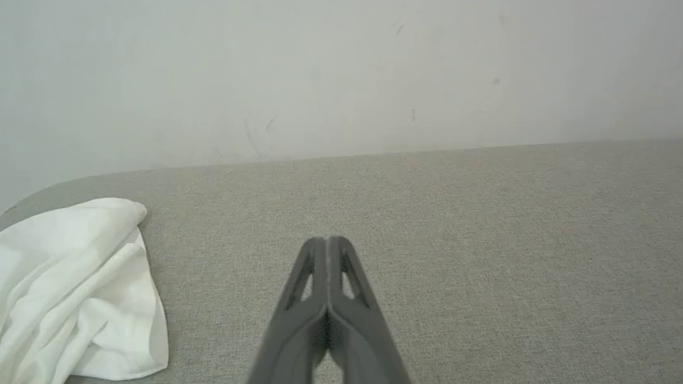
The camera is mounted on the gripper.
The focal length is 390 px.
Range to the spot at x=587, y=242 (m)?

approximately 0.318 m

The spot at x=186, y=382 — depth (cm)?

approximately 23.8 cm

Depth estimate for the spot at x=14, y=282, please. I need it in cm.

approximately 27.4 cm

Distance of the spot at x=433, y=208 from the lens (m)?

approximately 0.366 m

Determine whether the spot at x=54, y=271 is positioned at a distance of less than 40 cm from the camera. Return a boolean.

true

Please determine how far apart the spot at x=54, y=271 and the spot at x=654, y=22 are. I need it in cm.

approximately 78.4 cm

